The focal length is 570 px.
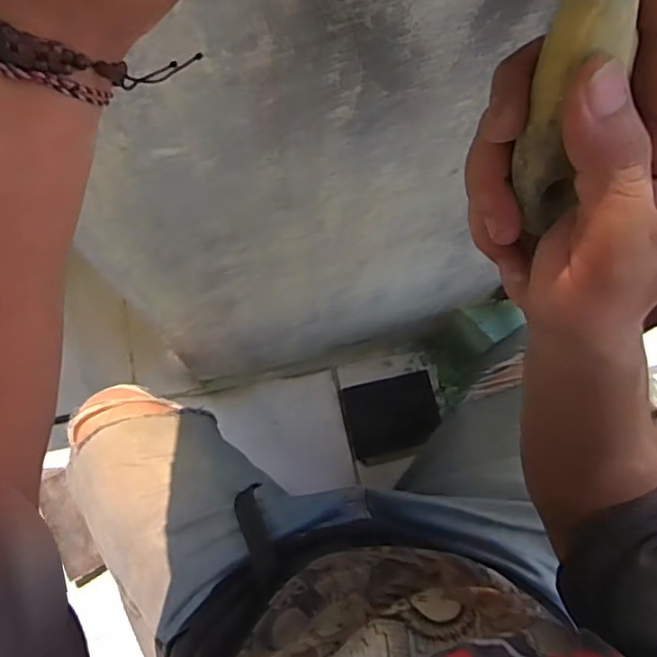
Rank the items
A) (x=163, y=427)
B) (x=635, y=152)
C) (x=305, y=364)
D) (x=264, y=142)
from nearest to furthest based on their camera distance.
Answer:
(x=635, y=152), (x=264, y=142), (x=163, y=427), (x=305, y=364)

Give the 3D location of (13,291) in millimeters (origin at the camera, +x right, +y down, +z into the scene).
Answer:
(-127, -15, 232)

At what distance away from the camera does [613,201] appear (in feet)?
0.560

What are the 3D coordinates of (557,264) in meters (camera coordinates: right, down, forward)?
(0.078, -0.022, 0.196)

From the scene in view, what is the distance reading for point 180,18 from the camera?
0.847 ft

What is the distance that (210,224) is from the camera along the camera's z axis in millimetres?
436

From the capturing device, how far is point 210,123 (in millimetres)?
326

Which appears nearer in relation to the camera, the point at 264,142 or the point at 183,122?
the point at 183,122

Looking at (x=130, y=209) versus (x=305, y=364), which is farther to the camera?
(x=305, y=364)

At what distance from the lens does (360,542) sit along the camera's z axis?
543 millimetres

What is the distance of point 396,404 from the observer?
2.878 ft

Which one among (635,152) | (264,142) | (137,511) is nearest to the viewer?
(635,152)

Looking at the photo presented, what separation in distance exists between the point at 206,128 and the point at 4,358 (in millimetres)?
168

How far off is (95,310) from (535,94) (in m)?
0.784

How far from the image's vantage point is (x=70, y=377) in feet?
2.770

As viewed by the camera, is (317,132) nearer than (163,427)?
Yes

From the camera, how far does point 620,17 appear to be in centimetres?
16.0

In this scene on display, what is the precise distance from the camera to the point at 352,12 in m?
0.279

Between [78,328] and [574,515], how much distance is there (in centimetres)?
72.5

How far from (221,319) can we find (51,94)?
16.81 inches

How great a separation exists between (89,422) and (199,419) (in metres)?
0.121

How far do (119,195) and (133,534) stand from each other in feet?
1.115

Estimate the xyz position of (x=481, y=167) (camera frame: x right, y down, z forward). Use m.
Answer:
(0.054, -0.056, 0.201)
